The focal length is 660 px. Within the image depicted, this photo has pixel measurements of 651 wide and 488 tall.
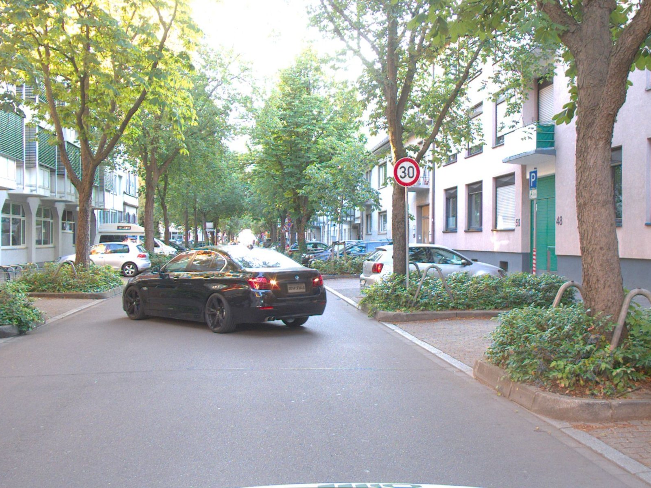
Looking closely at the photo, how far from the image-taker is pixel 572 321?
22.4ft

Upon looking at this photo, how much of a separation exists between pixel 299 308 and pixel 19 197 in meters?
24.4

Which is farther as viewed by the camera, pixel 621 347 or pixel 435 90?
pixel 435 90

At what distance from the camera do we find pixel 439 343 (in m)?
10.2

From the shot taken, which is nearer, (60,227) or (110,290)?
(110,290)

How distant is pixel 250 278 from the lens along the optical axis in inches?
425

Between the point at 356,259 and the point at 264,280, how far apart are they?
56.8 ft

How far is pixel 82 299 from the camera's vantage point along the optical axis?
18.0 meters

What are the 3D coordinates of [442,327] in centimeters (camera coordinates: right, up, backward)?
(214, -145, -1200)

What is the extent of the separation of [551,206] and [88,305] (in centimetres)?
1409

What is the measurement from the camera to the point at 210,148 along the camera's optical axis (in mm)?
35091

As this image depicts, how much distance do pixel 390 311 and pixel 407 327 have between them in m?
0.94

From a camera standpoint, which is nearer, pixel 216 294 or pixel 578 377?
pixel 578 377

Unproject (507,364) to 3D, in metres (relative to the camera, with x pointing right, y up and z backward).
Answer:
(2.01, -1.27, -7.25)

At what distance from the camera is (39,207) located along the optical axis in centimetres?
3449

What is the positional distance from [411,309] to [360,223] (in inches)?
1825

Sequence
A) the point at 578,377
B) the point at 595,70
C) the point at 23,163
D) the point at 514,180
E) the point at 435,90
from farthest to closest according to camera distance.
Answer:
the point at 23,163 → the point at 514,180 → the point at 435,90 → the point at 595,70 → the point at 578,377

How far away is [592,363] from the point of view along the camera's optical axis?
20.2 ft

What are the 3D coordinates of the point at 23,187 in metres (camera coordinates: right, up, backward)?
(-13.44, 2.40, -29.46)

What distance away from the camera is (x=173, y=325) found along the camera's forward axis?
12343mm

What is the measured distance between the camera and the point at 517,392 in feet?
21.6

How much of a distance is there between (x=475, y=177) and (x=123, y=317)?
17270 millimetres

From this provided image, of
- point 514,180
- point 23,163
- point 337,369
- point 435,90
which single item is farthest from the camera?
point 23,163
